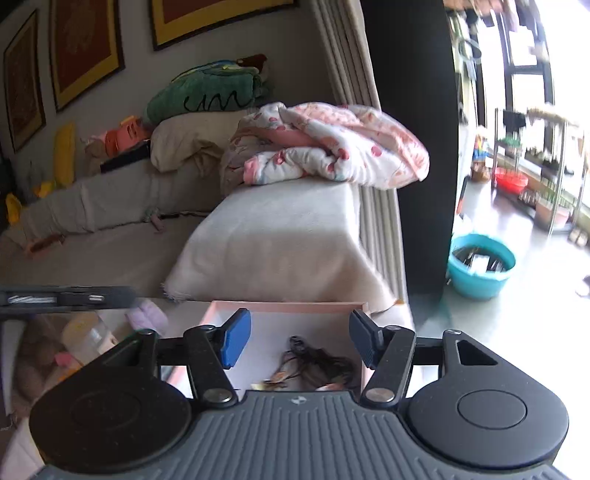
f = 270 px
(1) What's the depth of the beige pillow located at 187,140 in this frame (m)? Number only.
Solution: 0.857
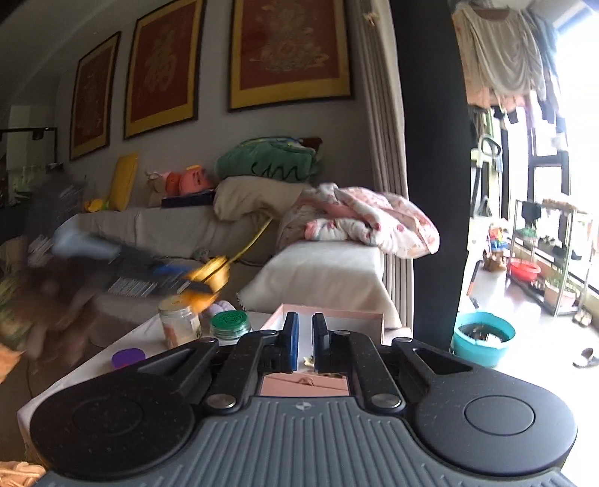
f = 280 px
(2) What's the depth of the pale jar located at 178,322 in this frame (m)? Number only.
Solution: 0.447
